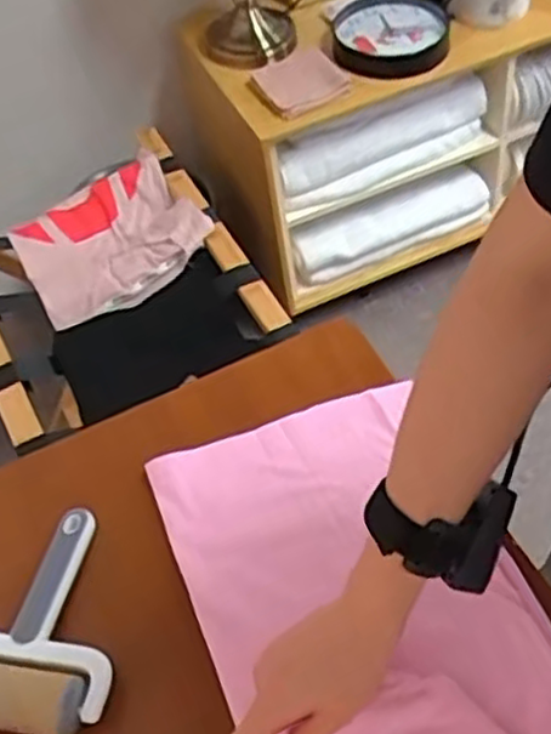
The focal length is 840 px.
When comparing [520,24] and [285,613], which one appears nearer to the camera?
[285,613]

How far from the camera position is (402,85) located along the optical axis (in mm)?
1490

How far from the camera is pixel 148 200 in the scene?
135.8cm

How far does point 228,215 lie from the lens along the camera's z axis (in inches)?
61.86

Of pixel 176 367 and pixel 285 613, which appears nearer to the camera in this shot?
pixel 285 613

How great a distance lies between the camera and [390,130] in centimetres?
158.1

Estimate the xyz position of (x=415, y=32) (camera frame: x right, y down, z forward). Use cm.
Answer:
(24.4, -57.1, 149.1)

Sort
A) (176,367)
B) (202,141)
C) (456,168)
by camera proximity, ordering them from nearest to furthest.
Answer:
(176,367) < (202,141) < (456,168)

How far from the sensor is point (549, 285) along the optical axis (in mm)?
399

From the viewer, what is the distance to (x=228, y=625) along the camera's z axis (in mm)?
607

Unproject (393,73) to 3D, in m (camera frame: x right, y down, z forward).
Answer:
(0.205, -0.497, 1.477)

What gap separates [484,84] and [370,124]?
25.0 cm

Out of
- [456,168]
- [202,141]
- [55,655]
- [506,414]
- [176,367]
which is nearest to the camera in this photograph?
[506,414]

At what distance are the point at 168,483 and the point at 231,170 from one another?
963 millimetres

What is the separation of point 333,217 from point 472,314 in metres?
1.244

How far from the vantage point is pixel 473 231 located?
1.794 m

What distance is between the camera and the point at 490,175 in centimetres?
174.1

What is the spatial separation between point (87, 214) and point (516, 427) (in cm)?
111.6

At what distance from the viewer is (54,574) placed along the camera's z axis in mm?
624

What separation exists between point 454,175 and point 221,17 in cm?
52.2

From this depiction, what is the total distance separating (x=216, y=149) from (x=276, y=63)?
203 mm

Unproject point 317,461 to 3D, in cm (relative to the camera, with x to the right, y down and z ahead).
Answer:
(3.4, 7.7, 67.1)

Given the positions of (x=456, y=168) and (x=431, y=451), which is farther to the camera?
(x=456, y=168)
